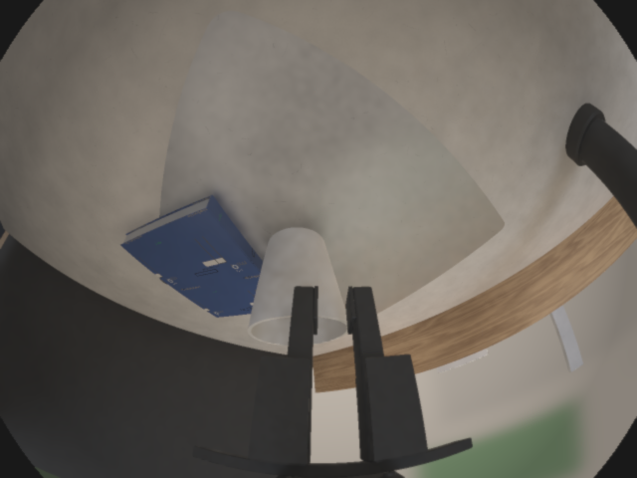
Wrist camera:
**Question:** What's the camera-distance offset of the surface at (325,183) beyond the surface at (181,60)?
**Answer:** 3.6 in

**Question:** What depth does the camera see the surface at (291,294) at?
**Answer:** 6.6 in

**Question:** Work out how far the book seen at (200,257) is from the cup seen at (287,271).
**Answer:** 4.3 in

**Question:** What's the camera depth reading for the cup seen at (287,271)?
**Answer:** 7.3 in

